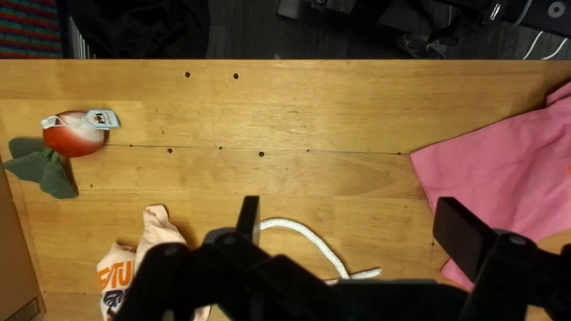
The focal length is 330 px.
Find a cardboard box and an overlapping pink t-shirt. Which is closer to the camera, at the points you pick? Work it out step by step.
Cardboard box: pixel (20, 295), depth ≈ 62.6 cm
Overlapping pink t-shirt: pixel (500, 167), depth ≈ 49.9 cm
Compare the depths: 49.9 < 62.6
Answer: overlapping pink t-shirt
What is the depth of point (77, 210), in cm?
62.2
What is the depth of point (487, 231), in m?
0.13
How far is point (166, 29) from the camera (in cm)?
142.5
